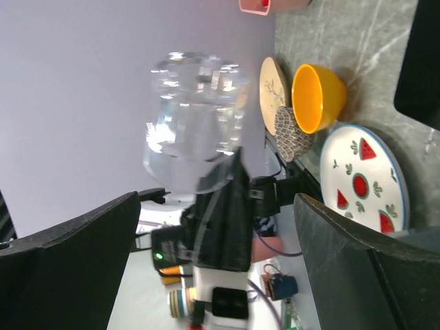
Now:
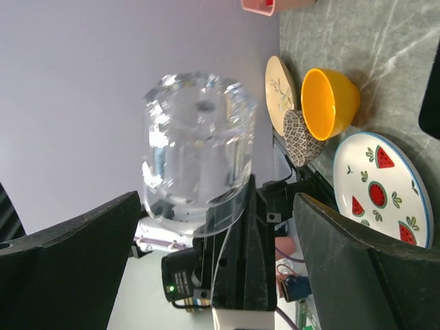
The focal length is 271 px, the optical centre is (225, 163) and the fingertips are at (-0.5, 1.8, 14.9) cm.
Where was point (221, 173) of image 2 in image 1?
[214, 135]
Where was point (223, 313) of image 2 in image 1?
[205, 271]
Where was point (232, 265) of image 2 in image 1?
[216, 228]
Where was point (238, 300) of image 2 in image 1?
[219, 258]
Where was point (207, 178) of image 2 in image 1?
[202, 138]
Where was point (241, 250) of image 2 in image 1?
[225, 215]
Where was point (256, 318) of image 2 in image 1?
[232, 278]
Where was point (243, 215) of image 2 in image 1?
[229, 183]
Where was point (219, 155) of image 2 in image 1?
[213, 119]
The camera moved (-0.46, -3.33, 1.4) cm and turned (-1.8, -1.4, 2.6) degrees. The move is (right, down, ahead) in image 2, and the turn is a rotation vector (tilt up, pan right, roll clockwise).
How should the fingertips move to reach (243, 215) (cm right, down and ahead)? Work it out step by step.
In image 1: (229, 183)
Lens distortion: small
Corrected for the turn = (229, 183) rotated by (1.8, 1.4, -2.6) degrees = (236, 174)
Shift in y = 174 - 215 = -41 px
Pixels from centre = 174 - 163 = 11 px
Depth = (focal length × move down - pixels from centre × move ahead) / shift = (271 × (-3.33) - 11 × 1.4) / (-41) = (-902.43 - 15.4) / (-41) = -917.83 / (-41) = 22.4 cm
Right of the camera = (x - centre x) × depth / focal length = (243 - 225) × 22.4 / 271 = 1.5 cm
Down from the camera = (y - centre y) × depth / focal length = (215 - 163) × 22.4 / 271 = 4.3 cm
Offset = (right, down, depth) - fingertips = (1.5, 4.3, 22.4) - (-0.5, 1.8, 14.9) = (2.0, 2.5, 7.5) cm
Is that point where the fingertips would close? no
